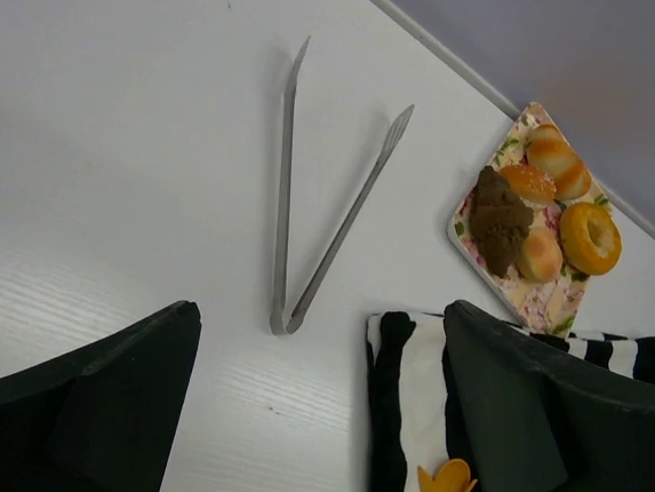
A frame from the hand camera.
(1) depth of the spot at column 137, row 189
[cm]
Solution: 33.9 centimeters
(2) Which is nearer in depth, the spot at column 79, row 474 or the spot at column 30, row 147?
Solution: The spot at column 79, row 474
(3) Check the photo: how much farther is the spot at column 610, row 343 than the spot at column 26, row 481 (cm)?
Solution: 49.2 centimeters
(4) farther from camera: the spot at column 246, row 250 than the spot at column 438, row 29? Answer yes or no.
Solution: No
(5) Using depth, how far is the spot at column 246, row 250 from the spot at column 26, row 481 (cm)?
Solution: 30.3 centimeters
